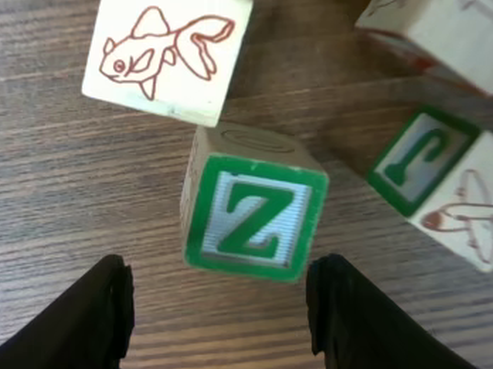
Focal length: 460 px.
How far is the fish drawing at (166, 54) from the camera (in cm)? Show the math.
Actual span ~ 2.3 cm
Endpoints: (104, 45), (215, 62)
Span in the image = sqrt((215 - 104)**2 + (62 - 45)**2) = 112 px
Distance from the camera = focal length * actual span / span in the image = 460 * 2.3 / 112 = 9.4 cm
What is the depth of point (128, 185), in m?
0.14
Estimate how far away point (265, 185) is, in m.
0.11
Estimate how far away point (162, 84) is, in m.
0.10
